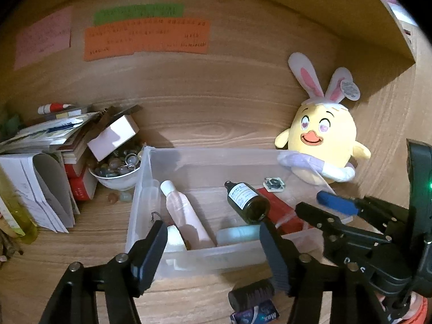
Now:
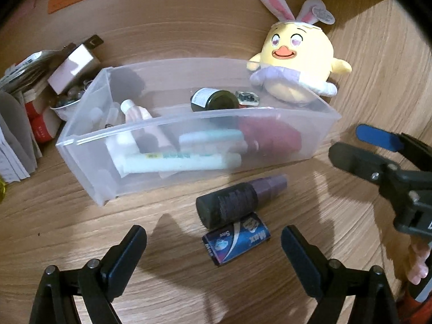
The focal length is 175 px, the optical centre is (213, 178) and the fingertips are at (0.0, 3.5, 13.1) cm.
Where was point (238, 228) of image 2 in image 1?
[257, 311]
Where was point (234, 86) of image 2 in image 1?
[264, 171]
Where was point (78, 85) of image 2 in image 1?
[119, 157]
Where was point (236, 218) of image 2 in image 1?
[257, 305]
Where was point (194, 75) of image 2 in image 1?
[228, 160]
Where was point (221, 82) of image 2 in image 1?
[252, 167]
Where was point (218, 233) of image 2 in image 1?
[242, 314]
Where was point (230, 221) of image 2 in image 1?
[252, 306]
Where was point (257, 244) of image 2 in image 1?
[269, 321]
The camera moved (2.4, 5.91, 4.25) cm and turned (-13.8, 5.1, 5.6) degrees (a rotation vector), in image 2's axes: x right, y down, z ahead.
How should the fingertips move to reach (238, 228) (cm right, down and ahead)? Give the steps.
In image 1: (257, 311)
Lens distortion: too large to triangulate
Depth ~ 13.2 cm
Right of the camera = (x - centre x) * depth / focal length = (238 - 213) * 13.2 / 175 = 1.9 cm
Down from the camera = (y - centre y) * depth / focal length = (228 - 178) * 13.2 / 175 = 3.8 cm
Offset = (right, down, depth) - fingertips = (1.9, 3.8, 13.2) - (0.0, 3.5, 13.1) = (1.9, 0.3, 0.1) cm
Between the fingers? yes
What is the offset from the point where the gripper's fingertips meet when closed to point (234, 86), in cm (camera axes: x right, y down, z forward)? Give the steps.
In image 1: (264, 171)
Lens distortion: too large to triangulate
Depth ~ 25.6 cm
Right of the camera ~ 3.4 cm
Down from the camera ~ -15.0 cm
Offset = (right, down, depth) - fingertips = (3.4, -15.0, 25.6) - (0.0, 3.5, 13.1) = (3.4, -18.5, 12.5) cm
Between the fingers? no
